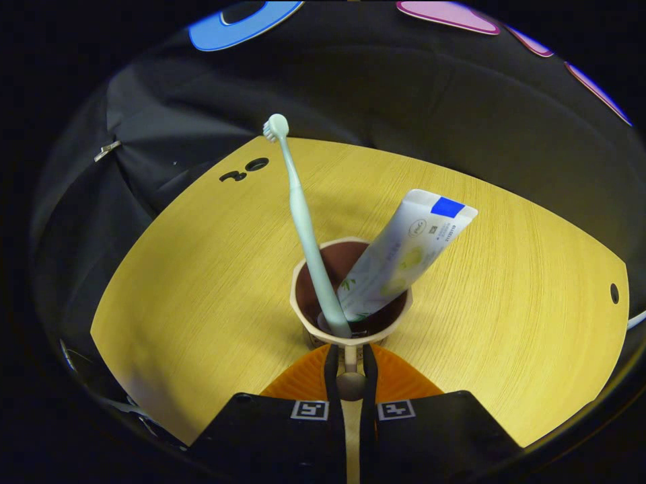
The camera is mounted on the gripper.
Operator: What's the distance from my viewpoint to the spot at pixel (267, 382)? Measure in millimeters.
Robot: Approximately 182mm.
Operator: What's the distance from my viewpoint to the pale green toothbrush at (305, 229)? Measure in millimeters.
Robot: Approximately 140mm.
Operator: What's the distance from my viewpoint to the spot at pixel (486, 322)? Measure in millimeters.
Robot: Approximately 179mm.
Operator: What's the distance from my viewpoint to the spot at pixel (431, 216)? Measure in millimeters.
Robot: Approximately 87mm.
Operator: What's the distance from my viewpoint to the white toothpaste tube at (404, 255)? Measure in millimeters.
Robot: Approximately 99mm.
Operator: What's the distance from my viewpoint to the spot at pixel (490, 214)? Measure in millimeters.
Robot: Approximately 265mm.
